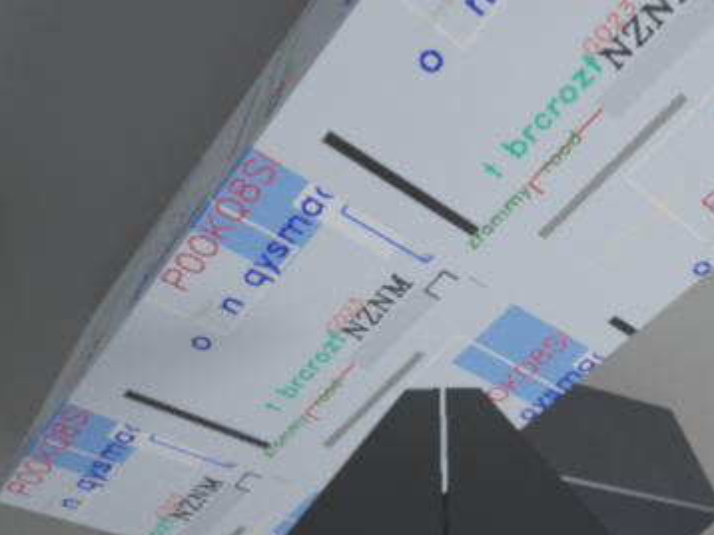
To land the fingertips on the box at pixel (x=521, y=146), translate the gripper 0.016 m right, 0.040 m up and 0.027 m forward.
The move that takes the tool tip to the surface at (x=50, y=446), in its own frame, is 0.096 m left, 0.036 m down and 0.023 m forward.
